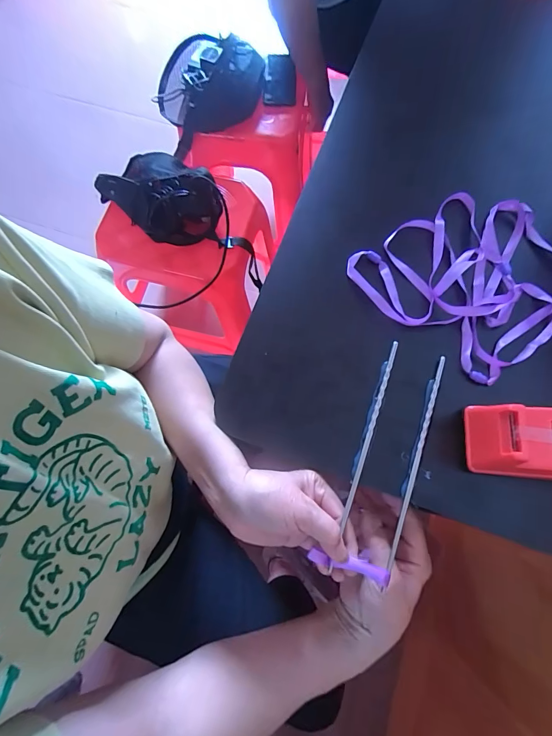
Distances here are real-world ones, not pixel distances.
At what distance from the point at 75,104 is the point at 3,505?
2.497 m

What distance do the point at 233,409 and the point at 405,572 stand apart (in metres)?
0.223

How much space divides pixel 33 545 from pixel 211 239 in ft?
2.076

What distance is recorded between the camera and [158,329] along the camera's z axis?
38.4 centimetres

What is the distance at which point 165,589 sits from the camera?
49.0 cm

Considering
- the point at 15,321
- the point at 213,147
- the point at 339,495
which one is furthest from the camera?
the point at 213,147

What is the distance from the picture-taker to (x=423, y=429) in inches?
13.32

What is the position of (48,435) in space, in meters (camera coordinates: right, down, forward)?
(-0.146, 0.043, 0.228)

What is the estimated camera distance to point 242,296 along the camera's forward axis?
2.613ft

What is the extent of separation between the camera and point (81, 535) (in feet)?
0.821

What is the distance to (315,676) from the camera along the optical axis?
0.304m

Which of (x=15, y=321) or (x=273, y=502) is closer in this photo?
(x=15, y=321)

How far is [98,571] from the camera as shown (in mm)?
267

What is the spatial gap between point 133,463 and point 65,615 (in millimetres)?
107

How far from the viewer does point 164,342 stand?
0.389 m

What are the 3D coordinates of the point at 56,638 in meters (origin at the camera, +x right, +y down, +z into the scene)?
(-0.146, 0.180, 0.235)

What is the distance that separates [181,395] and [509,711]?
2.308 ft

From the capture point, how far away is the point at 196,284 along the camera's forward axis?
76.1 cm

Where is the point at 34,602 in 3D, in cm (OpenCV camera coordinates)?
(-15.0, 14.6, 22.1)

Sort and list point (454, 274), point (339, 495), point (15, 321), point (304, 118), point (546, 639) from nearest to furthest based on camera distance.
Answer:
point (15, 321) → point (339, 495) → point (454, 274) → point (546, 639) → point (304, 118)

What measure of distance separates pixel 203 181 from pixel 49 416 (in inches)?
21.89

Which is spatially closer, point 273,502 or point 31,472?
point 31,472

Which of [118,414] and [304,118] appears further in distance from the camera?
[304,118]
